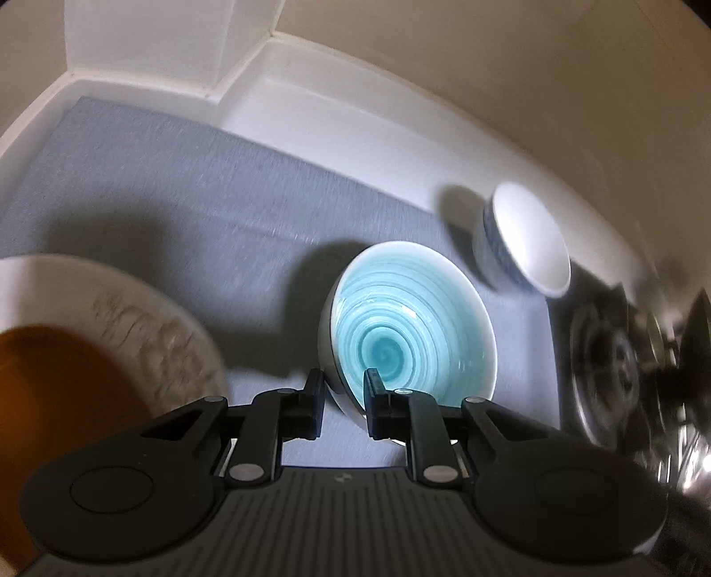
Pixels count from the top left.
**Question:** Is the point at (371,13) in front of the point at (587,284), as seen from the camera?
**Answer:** yes

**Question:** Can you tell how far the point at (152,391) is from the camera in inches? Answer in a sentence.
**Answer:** The point at (152,391) sits 5.8 inches from the camera.

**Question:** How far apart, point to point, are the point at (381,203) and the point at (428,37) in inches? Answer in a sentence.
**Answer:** The point at (428,37) lies at a distance from the point at (381,203) of about 7.9 inches.

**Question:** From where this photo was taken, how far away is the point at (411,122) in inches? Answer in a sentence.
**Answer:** In camera coordinates, the point at (411,122) has a depth of 14.2 inches.

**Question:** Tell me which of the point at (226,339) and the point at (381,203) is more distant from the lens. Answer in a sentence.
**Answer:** When the point at (226,339) and the point at (381,203) are compared by camera distance, the farther is the point at (381,203).

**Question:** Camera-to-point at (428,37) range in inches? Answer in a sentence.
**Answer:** The image puts the point at (428,37) at a depth of 10.6 inches.

